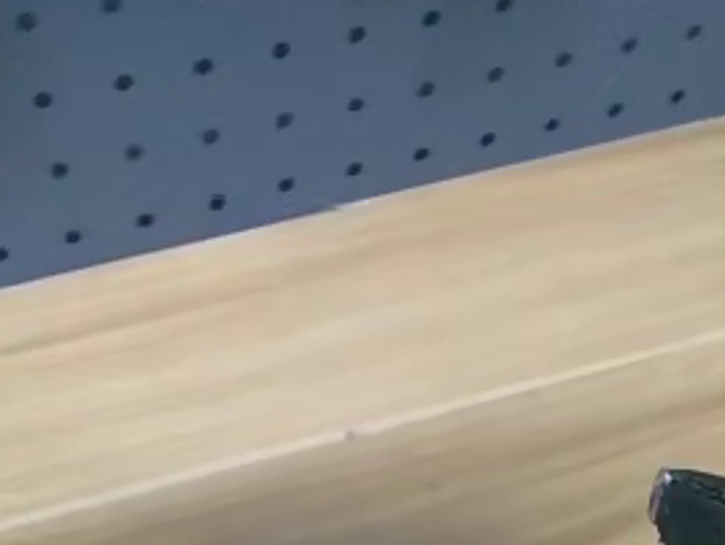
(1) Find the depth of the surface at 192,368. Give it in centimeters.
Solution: about 31.5 cm
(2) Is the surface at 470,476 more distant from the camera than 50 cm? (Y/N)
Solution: N
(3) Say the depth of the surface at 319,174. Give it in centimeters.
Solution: about 36.5 cm
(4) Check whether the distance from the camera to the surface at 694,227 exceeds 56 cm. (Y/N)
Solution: N
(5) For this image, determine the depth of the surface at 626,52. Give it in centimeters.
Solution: about 38.4 cm
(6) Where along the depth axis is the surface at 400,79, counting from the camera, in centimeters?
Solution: about 35.6 cm
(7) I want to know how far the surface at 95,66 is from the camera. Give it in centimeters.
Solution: about 31.0 cm
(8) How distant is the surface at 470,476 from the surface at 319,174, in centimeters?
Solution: about 12.7 cm
